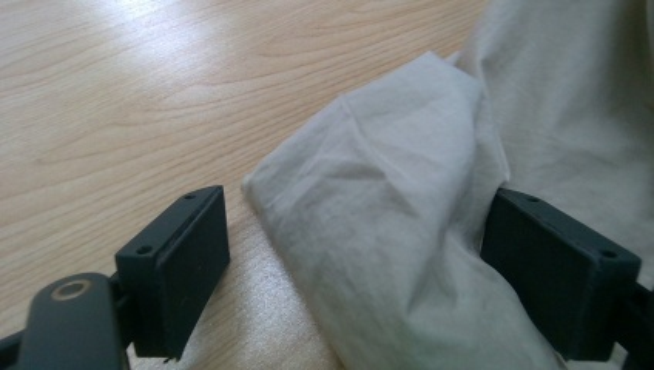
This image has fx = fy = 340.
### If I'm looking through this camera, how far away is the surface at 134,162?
Roughly 4.7 inches from the viewpoint.

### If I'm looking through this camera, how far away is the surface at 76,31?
Roughly 6.1 inches from the viewpoint.

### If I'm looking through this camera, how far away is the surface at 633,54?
Roughly 5.4 inches from the viewpoint.

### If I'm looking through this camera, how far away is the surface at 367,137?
Roughly 3.9 inches from the viewpoint.

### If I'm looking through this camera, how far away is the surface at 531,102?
Roughly 5.1 inches from the viewpoint.

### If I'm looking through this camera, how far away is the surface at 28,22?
Roughly 6.2 inches from the viewpoint.

